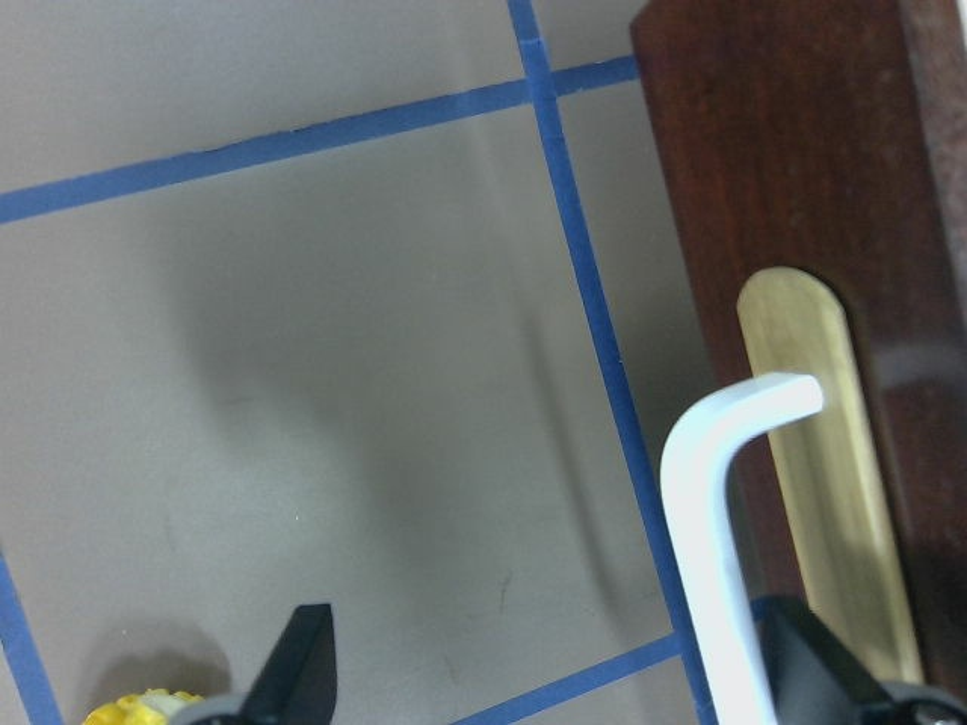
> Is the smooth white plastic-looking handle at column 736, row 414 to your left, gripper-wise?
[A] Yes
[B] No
B
